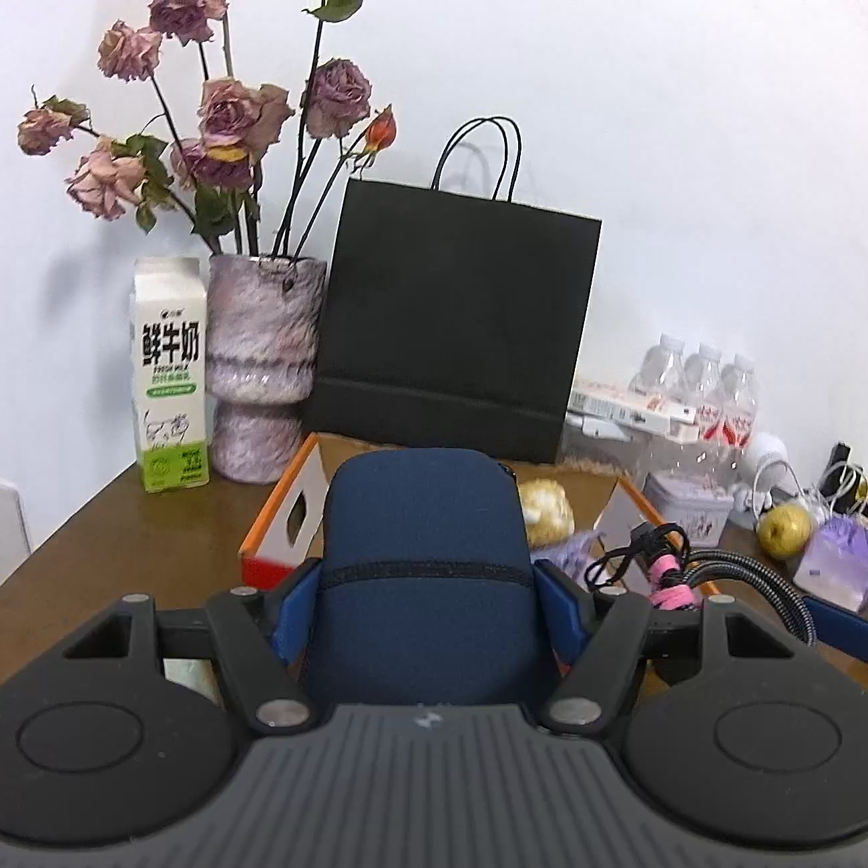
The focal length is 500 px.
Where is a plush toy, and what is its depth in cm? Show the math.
Pixel: (545, 507)
Edges: (541, 479), (553, 544)
Apparent span = √((553 − 541)² + (544 − 479)²) = 66 px
Physical span ≈ 5.1 cm
Depth = focal length × physical span / apparent span = 500 × 5.1 / 66 = 38.6 cm
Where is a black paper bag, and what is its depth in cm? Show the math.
Pixel: (457, 302)
Edges: (325, 300), (578, 346)
Apparent span = √((578 − 325)² + (346 − 300)²) = 257 px
Physical span ≈ 24.5 cm
Depth = focal length × physical span / apparent span = 500 × 24.5 / 257 = 47.7 cm
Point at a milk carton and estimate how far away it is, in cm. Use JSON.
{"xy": [171, 294], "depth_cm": 40.7}
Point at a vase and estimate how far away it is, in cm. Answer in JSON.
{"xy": [264, 302], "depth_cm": 43.5}
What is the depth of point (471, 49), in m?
0.451
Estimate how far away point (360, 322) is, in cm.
46.1
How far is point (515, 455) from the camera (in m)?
0.500
